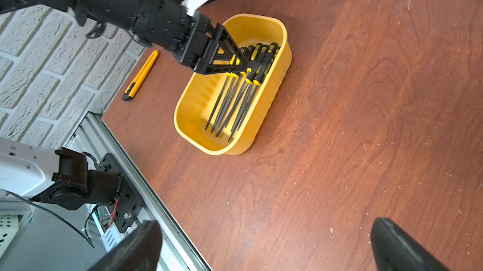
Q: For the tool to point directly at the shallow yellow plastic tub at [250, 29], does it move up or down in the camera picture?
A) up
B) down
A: A) up
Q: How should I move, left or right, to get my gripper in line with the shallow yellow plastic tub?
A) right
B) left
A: B) left
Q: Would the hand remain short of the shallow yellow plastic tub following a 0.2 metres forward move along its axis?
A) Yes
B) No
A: A) Yes
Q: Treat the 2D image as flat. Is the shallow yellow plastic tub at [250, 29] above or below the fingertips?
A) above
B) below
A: A) above
